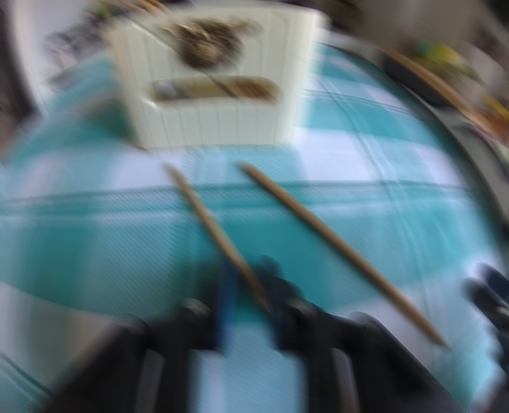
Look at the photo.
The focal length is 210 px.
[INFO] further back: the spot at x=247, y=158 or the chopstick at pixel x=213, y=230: The spot at x=247, y=158.
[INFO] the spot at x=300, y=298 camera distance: 9 cm.
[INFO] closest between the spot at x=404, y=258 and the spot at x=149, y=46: The spot at x=149, y=46.
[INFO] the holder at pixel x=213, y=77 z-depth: 12 cm.
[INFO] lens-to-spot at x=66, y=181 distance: 15 cm.
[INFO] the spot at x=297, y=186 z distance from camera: 17 cm.
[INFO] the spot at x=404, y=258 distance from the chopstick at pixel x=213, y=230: 15 cm.
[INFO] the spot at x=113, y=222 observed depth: 14 cm.
